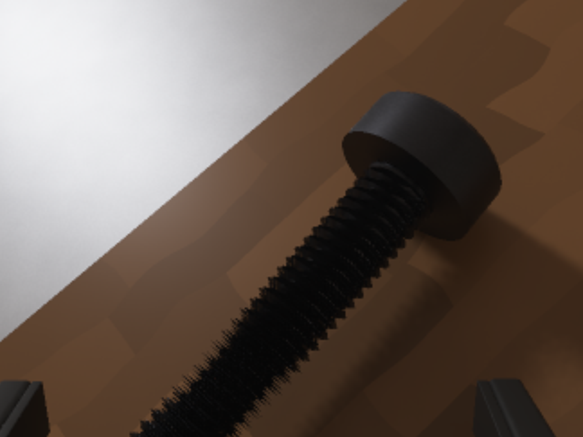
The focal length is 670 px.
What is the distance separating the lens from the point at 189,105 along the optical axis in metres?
0.23

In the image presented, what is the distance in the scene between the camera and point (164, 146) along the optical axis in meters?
0.22

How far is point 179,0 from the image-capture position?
256mm

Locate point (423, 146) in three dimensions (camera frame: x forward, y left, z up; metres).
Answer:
(0.148, -0.029, 0.016)

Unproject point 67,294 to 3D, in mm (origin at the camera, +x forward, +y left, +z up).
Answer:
(199, 66, -22)

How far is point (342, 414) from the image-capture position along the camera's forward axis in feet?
0.53

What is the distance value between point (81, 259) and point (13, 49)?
0.11 meters

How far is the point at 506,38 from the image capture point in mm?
206

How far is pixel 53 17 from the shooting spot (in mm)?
271

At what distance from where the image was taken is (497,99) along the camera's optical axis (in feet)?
0.64

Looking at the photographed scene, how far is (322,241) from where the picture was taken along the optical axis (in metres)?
0.15
